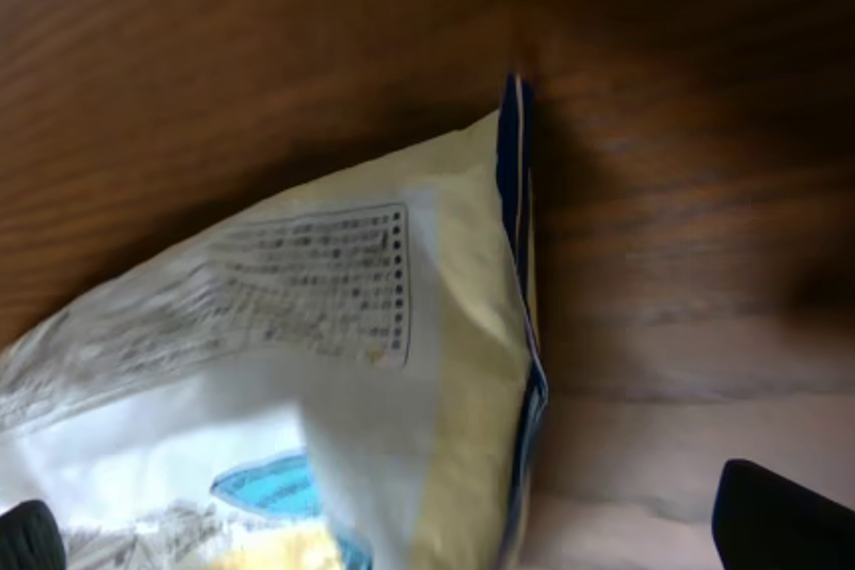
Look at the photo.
Is the snack bag @ 262,415 positioned to the left or right of the gripper in this frame?
left
Question for the scene: gripper goes 20 millimetres ahead in its facing direction — is the snack bag @ 262,415 still beyond it? Return a boolean.
true
